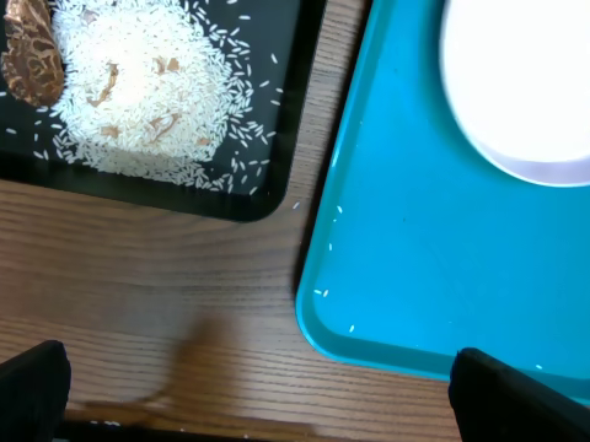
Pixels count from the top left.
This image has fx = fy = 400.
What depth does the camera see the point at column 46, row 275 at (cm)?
About 27.4 centimeters.
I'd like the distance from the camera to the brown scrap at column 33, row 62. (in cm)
About 21.8 centimeters.
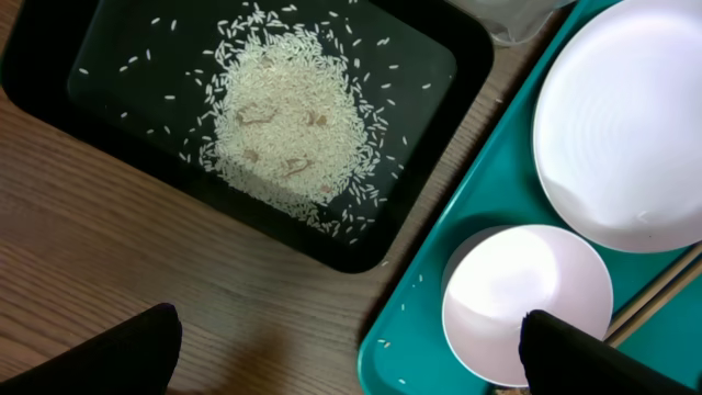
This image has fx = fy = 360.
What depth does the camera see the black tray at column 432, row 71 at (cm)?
About 26.3 centimeters.
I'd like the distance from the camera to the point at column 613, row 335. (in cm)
About 30.1 centimeters.
